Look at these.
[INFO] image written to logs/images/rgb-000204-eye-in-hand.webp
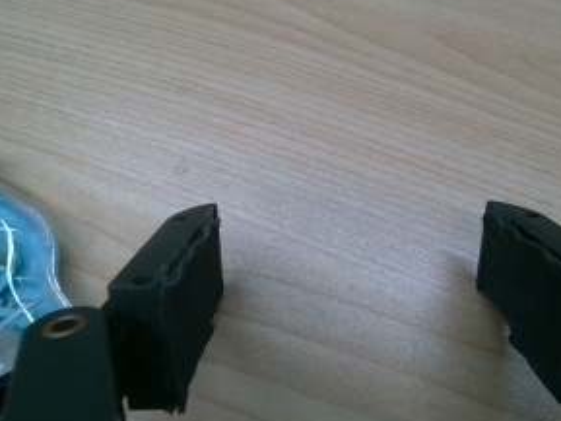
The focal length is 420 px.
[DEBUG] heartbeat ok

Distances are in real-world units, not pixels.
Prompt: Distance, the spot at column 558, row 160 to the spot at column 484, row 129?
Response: ~0.023 meters

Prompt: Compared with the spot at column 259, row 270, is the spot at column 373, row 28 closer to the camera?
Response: No

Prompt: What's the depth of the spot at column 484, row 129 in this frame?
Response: ~0.127 meters

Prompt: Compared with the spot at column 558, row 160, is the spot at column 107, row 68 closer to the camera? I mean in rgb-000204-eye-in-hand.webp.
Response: No

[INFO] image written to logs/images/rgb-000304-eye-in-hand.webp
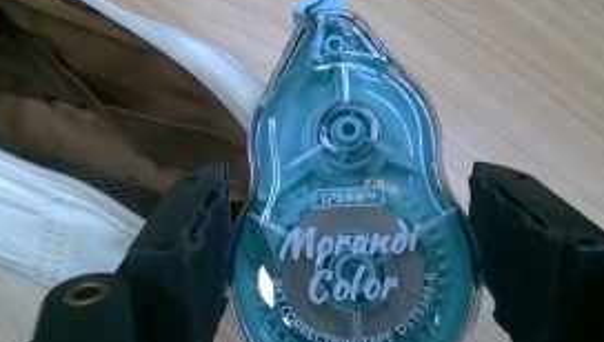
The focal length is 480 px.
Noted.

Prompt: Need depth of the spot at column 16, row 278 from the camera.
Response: ~0.228 meters

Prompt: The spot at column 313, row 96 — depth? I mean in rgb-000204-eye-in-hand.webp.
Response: ~0.139 meters

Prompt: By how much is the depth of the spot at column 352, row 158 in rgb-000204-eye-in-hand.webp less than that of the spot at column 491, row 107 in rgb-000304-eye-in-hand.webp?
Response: 0.143 meters

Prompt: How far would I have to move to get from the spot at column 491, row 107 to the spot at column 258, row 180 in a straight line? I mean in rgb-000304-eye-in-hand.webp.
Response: ~0.219 meters

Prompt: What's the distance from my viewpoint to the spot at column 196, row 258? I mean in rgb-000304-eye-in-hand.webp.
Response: ~0.072 meters

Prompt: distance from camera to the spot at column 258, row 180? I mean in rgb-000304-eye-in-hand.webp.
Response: ~0.085 meters

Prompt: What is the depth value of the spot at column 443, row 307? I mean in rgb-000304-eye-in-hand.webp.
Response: ~0.081 meters

